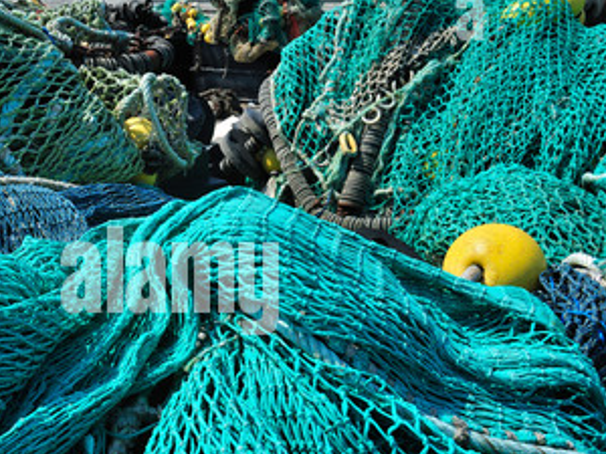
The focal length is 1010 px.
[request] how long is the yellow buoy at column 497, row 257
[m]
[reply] 0.24 m.
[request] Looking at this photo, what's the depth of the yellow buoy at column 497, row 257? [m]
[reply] 2.41 m.
